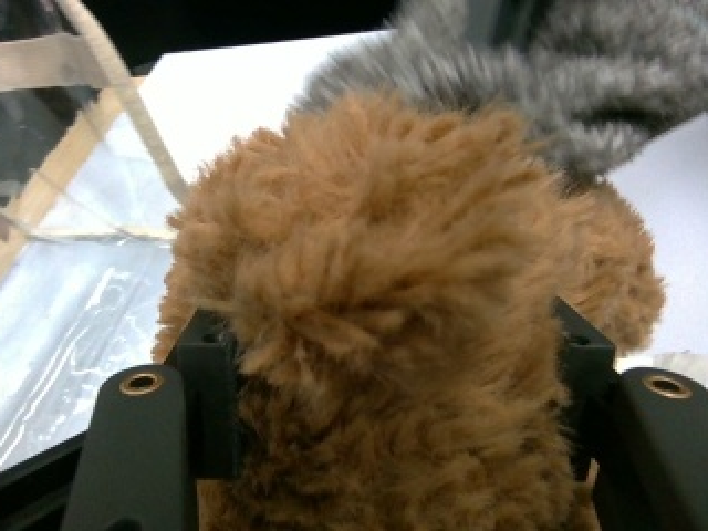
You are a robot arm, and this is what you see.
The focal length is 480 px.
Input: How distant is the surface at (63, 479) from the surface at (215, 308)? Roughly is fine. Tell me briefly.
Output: Straight line: 3cm.
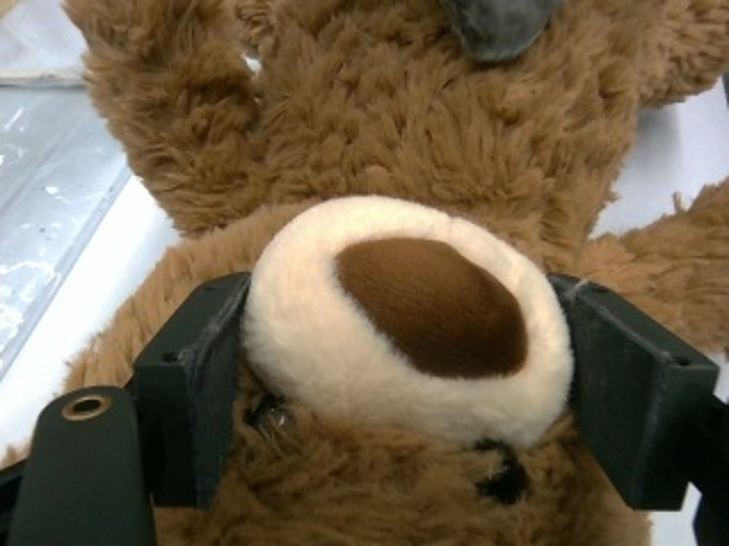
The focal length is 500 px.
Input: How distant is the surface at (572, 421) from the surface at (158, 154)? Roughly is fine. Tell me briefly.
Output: Straight line: 15cm.
